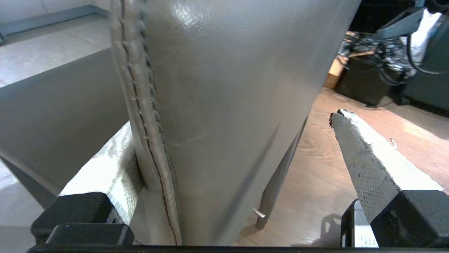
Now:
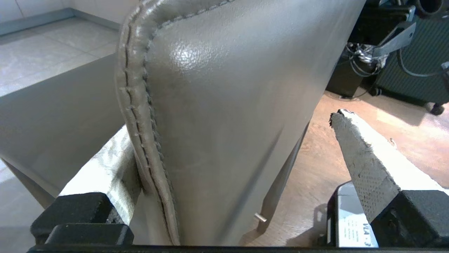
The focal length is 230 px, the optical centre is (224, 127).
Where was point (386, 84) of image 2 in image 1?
[414, 93]
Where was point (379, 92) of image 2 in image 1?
[406, 102]
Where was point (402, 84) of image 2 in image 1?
[432, 94]
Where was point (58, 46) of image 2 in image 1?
[78, 43]
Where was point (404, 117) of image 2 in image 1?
[434, 130]
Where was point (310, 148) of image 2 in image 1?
[333, 159]
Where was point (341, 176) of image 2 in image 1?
hidden
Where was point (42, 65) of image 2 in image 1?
[63, 62]
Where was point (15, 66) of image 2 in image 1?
[37, 62]
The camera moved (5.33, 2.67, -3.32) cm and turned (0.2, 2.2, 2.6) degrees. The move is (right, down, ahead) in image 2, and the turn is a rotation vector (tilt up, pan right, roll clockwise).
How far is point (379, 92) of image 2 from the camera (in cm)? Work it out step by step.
In image 1: (406, 102)
Lens distortion: small
With the camera's turn undone = (406, 102) rotated by (-0.2, -2.2, -2.6) degrees = (391, 96)
Shift in x = 391 - 379 = 12 px
Pixels from centre = 391 - 224 = 167 px
Depth = (focal length × move right - pixels from centre × move ahead) / shift = (230 × 5.33 - 167 × (-3.32)) / 12 = (1225.9 - (-554.44)) / 12 = 1780.34 / 12 = 148.4 cm
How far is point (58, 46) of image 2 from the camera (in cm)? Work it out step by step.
In image 1: (78, 43)
Lens distortion: small
With the camera's turn undone = (78, 43) rotated by (-0.2, -2.2, -2.6) degrees = (62, 49)
Shift in x = 62 - 58 = 4 px, too small to triangulate
Depth ≈ 171.4 cm
